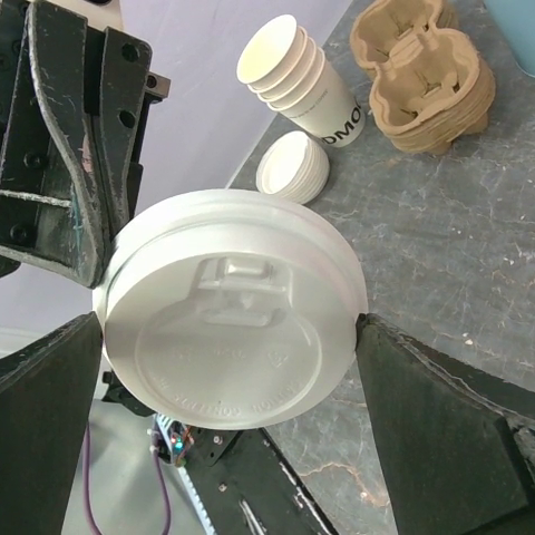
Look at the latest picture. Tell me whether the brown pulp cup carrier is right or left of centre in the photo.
right
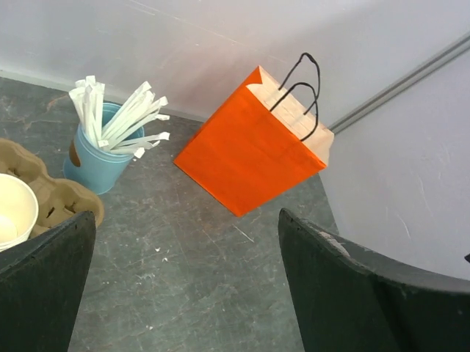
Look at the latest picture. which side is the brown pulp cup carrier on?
left
